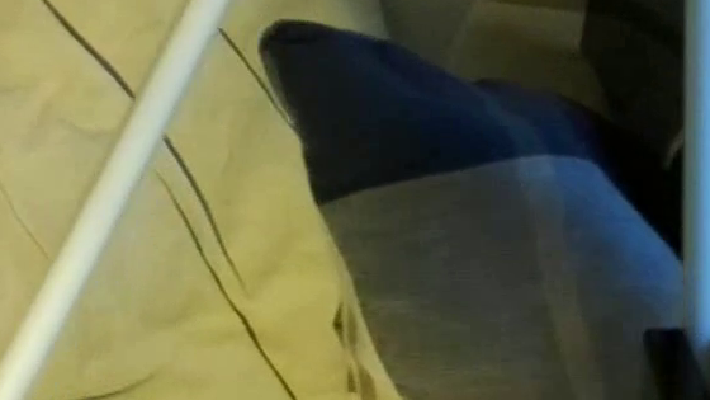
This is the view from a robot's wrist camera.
point x=246, y=244 compared to point x=531, y=10, nearer - point x=531, y=10
depth of point x=67, y=131 - 41 centimetres
point x=219, y=376 camera depth - 41 centimetres
farther from viewpoint point x=66, y=227 vs point x=365, y=71 - point x=66, y=227
depth to point x=691, y=386 - 13 centimetres
point x=691, y=386 → point x=531, y=10 length - 20 centimetres
direct distance point x=67, y=131–point x=365, y=71 - 21 centimetres
